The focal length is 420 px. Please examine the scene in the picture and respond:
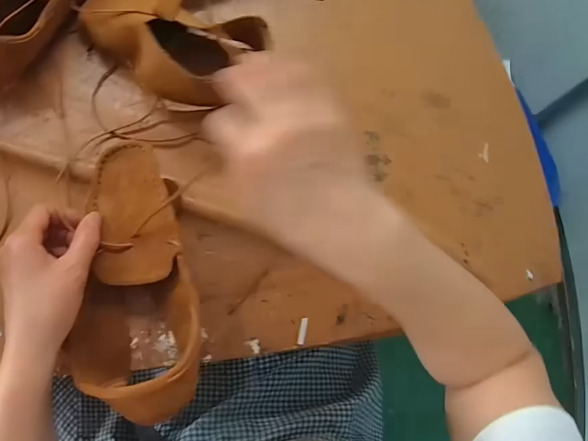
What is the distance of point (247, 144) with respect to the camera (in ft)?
0.817

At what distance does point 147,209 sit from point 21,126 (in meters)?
0.177

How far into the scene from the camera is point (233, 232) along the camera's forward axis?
37.1 cm

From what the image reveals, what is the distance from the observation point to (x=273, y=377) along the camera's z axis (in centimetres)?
44.7

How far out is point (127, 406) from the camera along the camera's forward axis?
0.266 meters

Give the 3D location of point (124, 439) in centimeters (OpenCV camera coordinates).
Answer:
(-18.2, 25.4, 40.2)

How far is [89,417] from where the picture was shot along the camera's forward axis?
41.5 cm

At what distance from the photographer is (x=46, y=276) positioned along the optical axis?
26.2 centimetres

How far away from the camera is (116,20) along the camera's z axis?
0.343m

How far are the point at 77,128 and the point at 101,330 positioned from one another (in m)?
0.198

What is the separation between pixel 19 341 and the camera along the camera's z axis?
0.800 ft

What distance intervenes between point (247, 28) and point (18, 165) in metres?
0.255

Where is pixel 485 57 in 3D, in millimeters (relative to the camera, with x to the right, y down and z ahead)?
(279, -221, 508)

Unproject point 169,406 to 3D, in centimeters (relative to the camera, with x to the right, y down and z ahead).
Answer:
(-8.9, 14.3, 28.4)

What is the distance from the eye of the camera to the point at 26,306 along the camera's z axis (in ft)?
0.819
